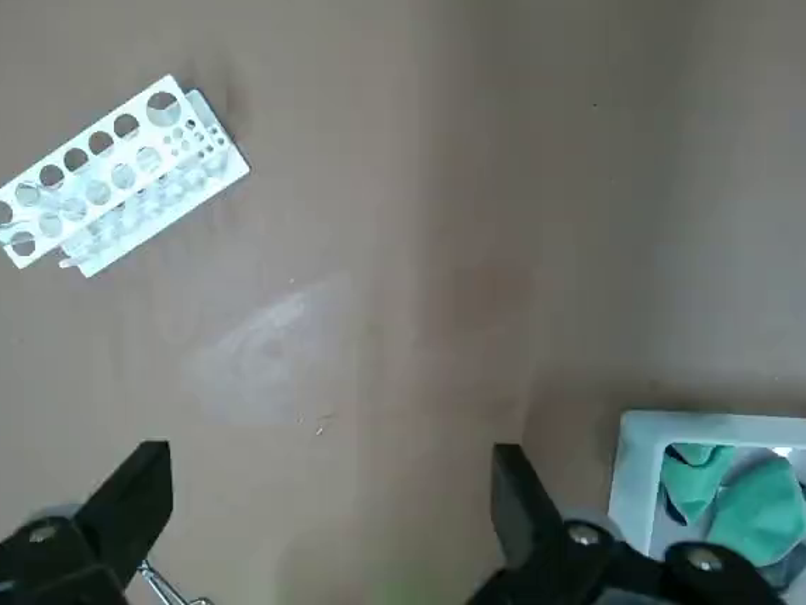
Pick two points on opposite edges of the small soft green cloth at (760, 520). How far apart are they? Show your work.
Real size: about 10.0 cm
Edges: (736, 480), (783, 557)
Apparent size = sqrt((783 - 736)^2 + (557 - 480)^2) = 90 px
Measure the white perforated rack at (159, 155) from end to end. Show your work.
Real size: about 23.9 cm
Edges: (9, 256), (216, 118)
Apparent size = sqrt((216 - 9)^2 + (256 - 118)^2) = 249 px
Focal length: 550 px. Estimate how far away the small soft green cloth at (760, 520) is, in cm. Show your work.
Distance from the camera = focal length * real size / apparent size = 550 * 10.0 / 90 = 61.1 cm
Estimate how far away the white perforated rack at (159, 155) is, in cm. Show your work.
Distance from the camera = focal length * real size / apparent size = 550 * 23.9 / 249 = 52.8 cm
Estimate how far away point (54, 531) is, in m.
0.131
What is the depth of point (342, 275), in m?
0.610
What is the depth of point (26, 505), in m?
0.658
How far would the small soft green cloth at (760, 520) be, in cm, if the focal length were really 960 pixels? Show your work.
Distance from the camera = focal length * real size / apparent size = 960 * 10.0 / 90 = 106.7 cm
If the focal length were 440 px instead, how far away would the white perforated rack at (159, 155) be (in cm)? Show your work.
Distance from the camera = focal length * real size / apparent size = 440 * 23.9 / 249 = 42.2 cm
